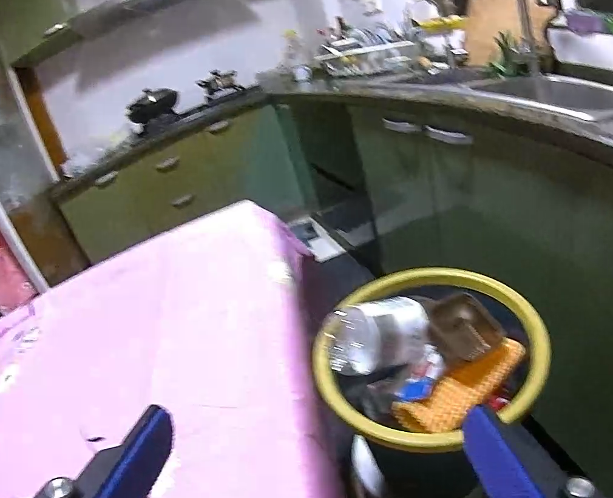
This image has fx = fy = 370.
**Question:** distance camera the point at [318, 205]
Answer in centimeters. Round it. Digits only.
**Answer:** 191

**Question:** Distance from camera: which is greater, the point at [366, 434] or the point at [360, 212]?
**Answer:** point at [360, 212]

**Question:** Along the viewing direction, how far away is the point at [459, 298] in centimeters? Round it. Digits only.
**Answer:** 35

**Question:** From the camera's point of view, is the point at [73, 433] or the point at [226, 77] farther away?
**Answer:** point at [226, 77]

**Question:** Is the separation between the point at [485, 418] and the camera under 5.9 cm?
**Answer:** no

